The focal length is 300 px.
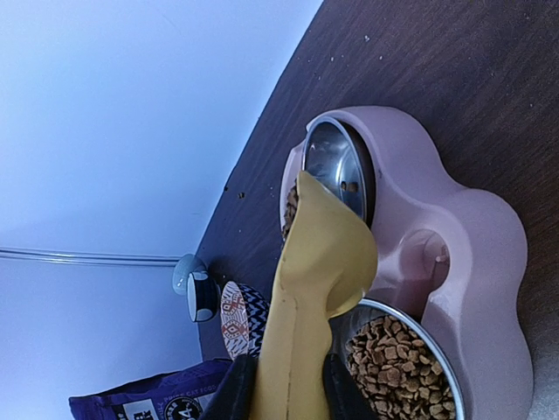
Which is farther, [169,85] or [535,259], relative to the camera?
[169,85]

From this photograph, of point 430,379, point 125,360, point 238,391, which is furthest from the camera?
point 125,360

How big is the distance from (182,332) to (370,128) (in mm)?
909

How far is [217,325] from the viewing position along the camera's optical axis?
2.173 feet

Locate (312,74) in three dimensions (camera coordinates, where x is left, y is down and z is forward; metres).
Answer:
(-0.035, -0.166, 0.345)

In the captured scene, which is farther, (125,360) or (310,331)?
(125,360)

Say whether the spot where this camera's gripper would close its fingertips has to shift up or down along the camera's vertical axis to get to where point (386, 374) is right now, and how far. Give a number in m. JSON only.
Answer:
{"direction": "down", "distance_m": 0.046}

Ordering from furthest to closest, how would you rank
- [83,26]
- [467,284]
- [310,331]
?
[83,26] → [467,284] → [310,331]

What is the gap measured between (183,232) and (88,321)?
437mm

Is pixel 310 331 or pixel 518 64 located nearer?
pixel 310 331

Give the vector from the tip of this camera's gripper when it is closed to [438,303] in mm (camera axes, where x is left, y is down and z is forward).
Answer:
(-74, -8, 34)

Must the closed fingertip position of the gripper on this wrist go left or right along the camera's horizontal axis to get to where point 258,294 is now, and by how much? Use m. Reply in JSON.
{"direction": "left", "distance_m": 0.035}

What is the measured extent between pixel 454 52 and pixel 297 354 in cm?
21.4

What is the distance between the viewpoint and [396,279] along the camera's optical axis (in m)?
0.153

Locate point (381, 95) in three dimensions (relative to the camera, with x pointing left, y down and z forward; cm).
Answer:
(-8.5, -9.8, 23.9)

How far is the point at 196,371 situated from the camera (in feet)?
1.402

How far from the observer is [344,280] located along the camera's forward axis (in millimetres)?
120

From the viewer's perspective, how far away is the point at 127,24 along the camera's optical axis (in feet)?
1.054

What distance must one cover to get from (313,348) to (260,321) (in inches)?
10.99

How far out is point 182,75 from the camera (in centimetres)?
42.1

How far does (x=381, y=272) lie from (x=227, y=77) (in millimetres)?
401

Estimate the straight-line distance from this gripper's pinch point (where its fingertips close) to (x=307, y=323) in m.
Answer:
0.018

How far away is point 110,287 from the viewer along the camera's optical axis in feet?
2.755

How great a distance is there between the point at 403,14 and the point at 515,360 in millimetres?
272

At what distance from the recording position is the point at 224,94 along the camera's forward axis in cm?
47.0

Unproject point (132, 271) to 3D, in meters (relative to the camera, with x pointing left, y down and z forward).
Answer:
(0.517, 0.217, 0.905)

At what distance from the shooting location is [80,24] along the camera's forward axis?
0.961ft
